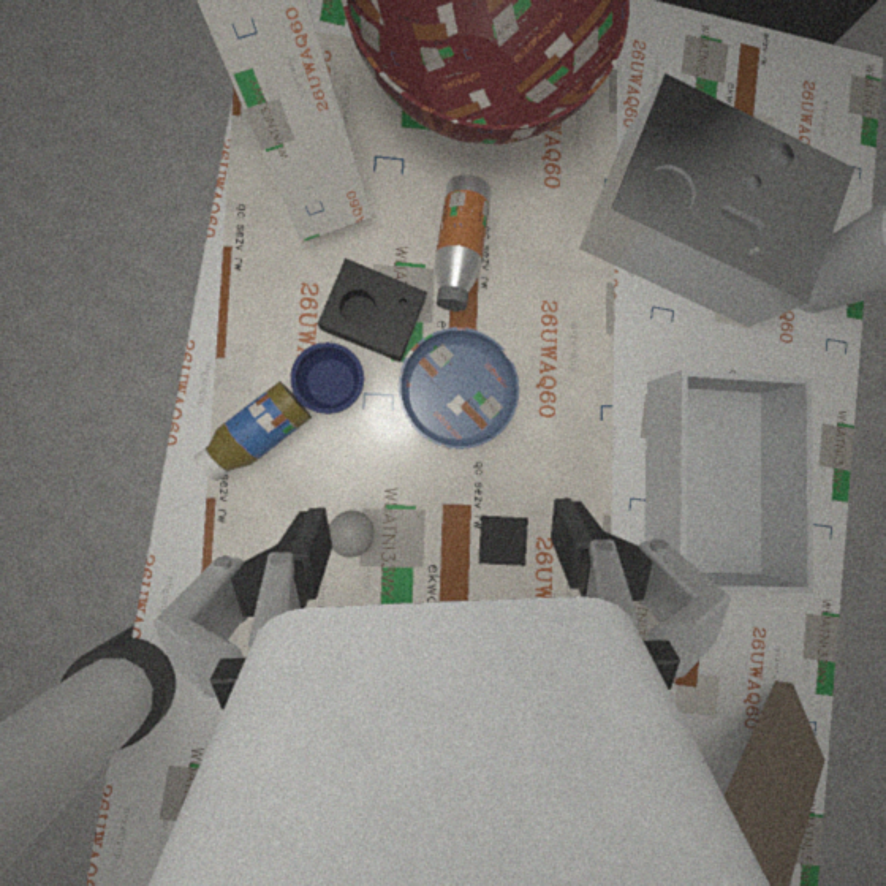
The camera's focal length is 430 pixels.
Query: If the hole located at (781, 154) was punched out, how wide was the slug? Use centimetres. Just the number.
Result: 2.5
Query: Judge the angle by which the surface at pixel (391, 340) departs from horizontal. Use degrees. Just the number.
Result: 0
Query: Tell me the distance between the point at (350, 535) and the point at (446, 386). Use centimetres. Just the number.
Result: 17.1
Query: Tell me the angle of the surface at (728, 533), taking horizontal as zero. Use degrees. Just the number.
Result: 0
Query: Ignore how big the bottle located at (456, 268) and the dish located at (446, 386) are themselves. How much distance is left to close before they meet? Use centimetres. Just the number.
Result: 2.0
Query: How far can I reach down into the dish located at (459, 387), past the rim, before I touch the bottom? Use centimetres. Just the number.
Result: 2.0
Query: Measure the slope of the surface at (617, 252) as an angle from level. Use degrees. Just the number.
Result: 90
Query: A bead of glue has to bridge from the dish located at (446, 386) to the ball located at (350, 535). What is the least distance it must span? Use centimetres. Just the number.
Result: 9.0
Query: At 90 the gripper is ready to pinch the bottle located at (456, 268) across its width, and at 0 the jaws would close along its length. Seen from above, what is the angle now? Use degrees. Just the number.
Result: 79
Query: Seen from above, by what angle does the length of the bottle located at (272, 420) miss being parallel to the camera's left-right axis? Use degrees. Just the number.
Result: 39
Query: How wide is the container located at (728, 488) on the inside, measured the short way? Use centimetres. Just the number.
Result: 12.0
